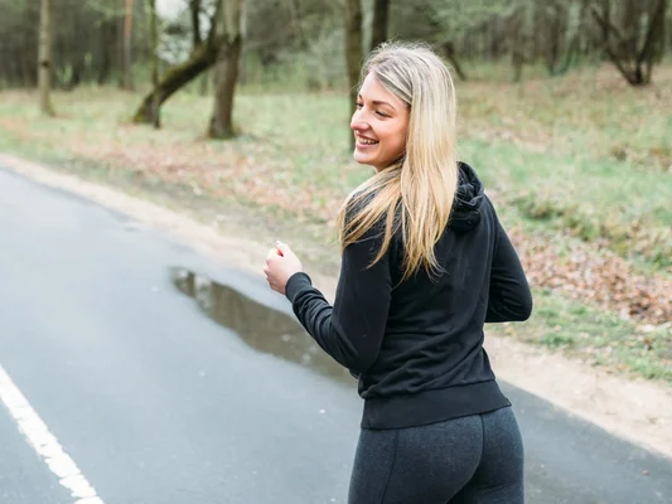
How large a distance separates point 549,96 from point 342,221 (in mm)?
25688

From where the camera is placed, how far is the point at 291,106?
30.7m

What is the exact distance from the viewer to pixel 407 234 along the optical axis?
2.00 meters

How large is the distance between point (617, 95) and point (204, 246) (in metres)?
18.0

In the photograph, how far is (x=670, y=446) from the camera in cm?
500

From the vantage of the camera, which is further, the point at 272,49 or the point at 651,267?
the point at 272,49

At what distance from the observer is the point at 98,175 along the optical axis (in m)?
16.5

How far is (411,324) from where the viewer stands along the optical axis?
6.88 feet

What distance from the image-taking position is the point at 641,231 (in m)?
10.0

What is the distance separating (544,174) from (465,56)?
1404 inches

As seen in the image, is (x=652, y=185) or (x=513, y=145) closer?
(x=652, y=185)

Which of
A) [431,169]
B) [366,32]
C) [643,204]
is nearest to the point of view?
[431,169]

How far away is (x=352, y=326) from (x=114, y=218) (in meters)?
10.6

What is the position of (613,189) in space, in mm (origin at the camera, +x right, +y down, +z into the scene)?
(4249, -956, 12170)

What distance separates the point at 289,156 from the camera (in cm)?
1784

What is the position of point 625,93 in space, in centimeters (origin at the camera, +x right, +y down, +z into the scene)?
(886, -483, 2425)

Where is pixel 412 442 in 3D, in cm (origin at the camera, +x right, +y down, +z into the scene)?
(20, 49, 206)

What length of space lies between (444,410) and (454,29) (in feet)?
97.1

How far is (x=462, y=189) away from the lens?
2120 mm

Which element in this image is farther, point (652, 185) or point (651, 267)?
point (652, 185)

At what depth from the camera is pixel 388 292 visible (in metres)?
2.02

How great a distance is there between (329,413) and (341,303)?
3.51 meters

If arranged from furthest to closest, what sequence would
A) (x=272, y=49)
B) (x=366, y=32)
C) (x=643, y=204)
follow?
1. (x=272, y=49)
2. (x=366, y=32)
3. (x=643, y=204)
